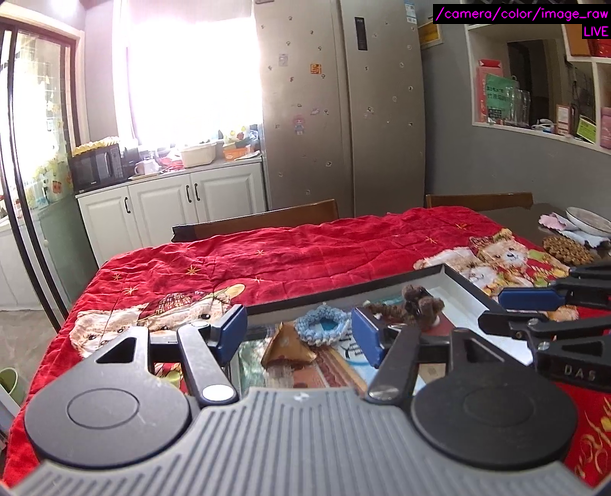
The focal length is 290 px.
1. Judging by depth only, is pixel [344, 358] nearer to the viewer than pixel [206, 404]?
No
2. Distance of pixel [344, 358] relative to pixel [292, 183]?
I get 122.9 cm.
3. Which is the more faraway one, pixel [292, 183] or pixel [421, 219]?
Pixel [292, 183], it's more distant.
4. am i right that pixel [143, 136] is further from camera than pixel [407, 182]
Yes
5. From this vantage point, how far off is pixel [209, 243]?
That's 58.6 cm.
